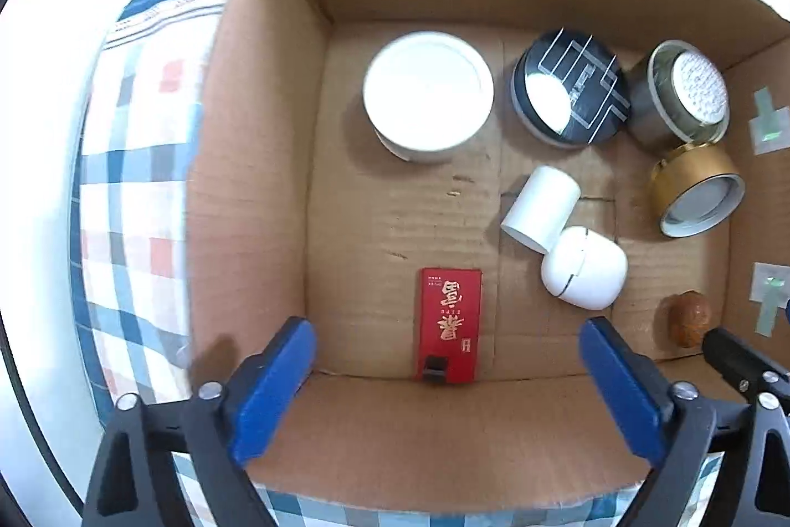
Q: Quick one: is the small red box at (x=450, y=293) under 5.6 centimetres wide? Answer in JSON.
A: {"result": true}
Q: What depth does the camera see the small brown ball at (x=691, y=311) at? In cm, please. Answer in JSON.
A: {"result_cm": 17.6}
Q: What distance is the small red box at (x=450, y=293) from the camera at? In cm, please. Answer in JSON.
A: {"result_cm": 18.7}
